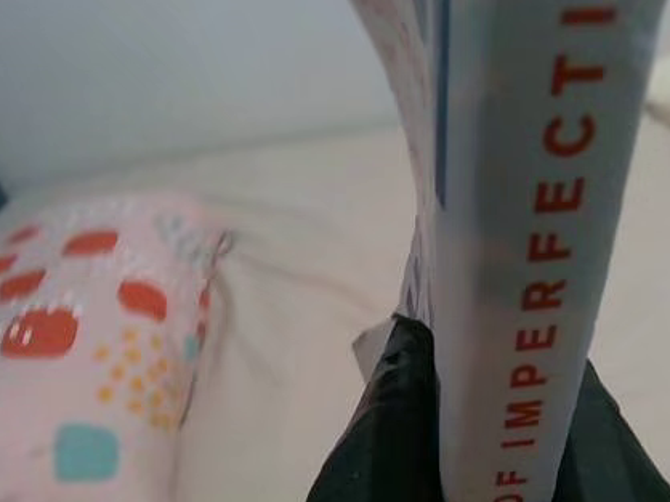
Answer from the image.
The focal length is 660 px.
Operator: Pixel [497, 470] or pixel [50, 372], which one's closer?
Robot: pixel [497, 470]
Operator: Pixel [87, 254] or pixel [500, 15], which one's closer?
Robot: pixel [500, 15]
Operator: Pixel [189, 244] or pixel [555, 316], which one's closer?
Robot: pixel [555, 316]
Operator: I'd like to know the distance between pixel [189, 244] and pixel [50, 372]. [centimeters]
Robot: 26.7
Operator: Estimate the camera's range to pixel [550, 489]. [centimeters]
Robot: 6.3
